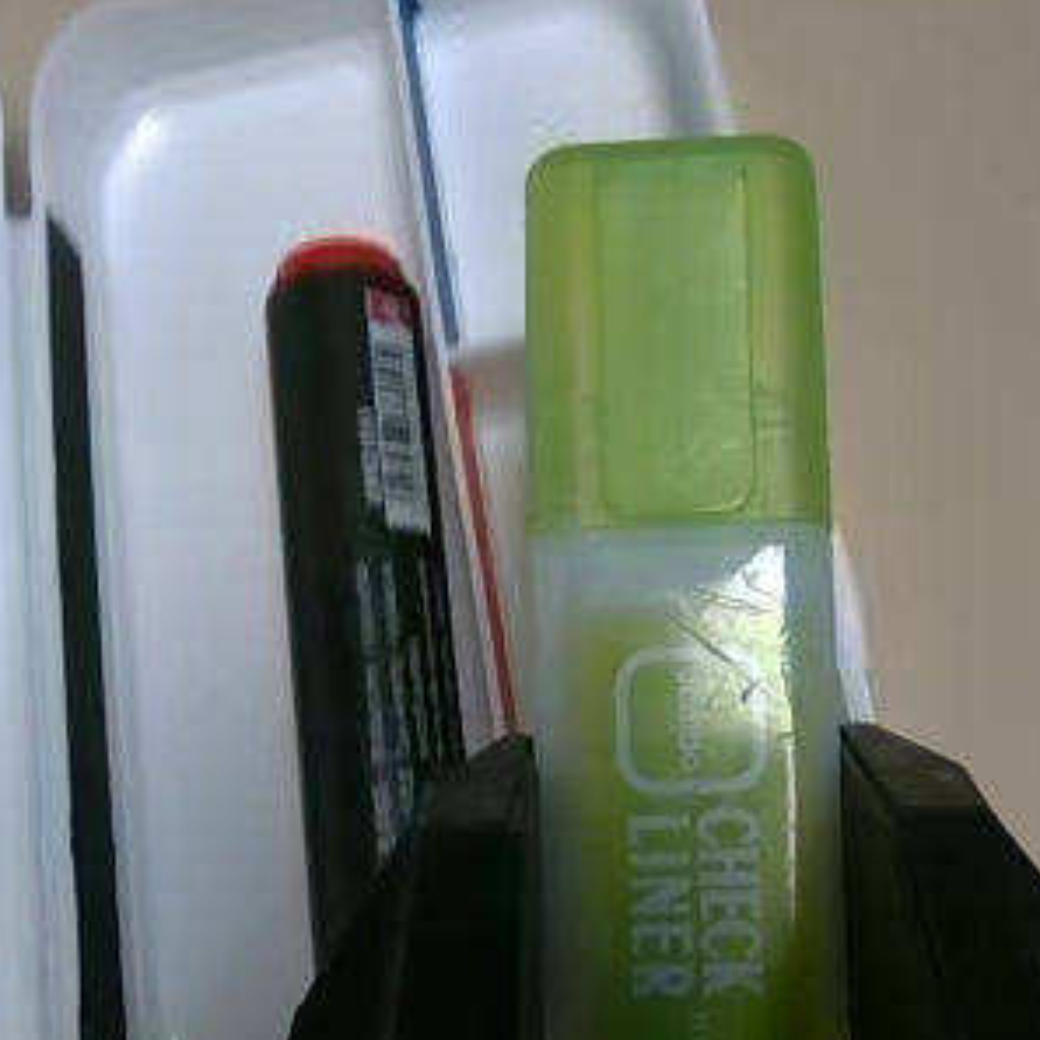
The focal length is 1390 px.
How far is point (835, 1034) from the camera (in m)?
0.108
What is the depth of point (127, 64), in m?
0.188
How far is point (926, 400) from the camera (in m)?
0.167
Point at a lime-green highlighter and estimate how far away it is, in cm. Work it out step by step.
Position in the image: (674, 639)
Endpoints: (538, 740), (839, 730)
Size in the image = sqrt((839 - 538)^2 + (740 - 730)^2) = 301 px
Physical size ≈ 2.4 cm
Distance = focal length * physical size / size in the image = 1390 * 2.4 / 301 = 11.1 cm
